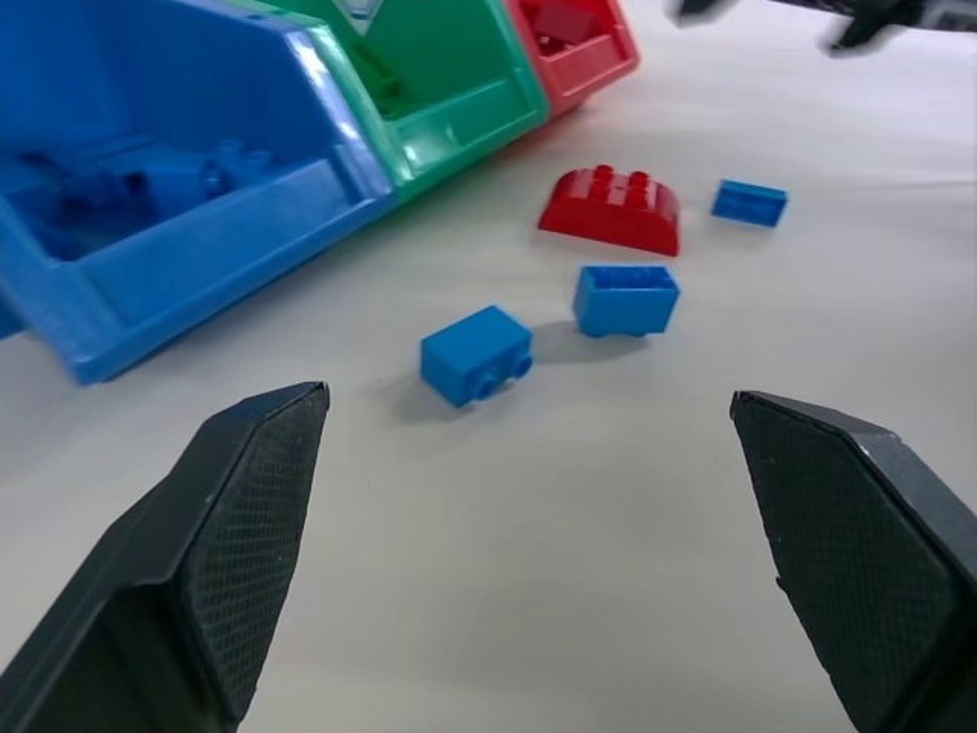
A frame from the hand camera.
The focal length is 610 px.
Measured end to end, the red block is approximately 6 cm.
